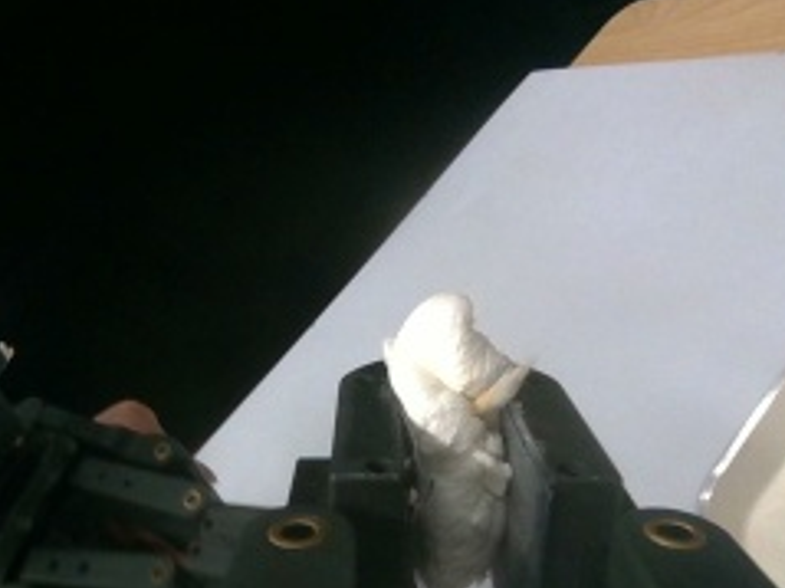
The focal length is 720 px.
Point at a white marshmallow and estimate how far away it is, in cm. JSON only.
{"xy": [451, 468], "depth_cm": 9.0}
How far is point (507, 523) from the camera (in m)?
0.09
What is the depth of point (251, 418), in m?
0.50
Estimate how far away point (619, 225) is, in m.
0.37
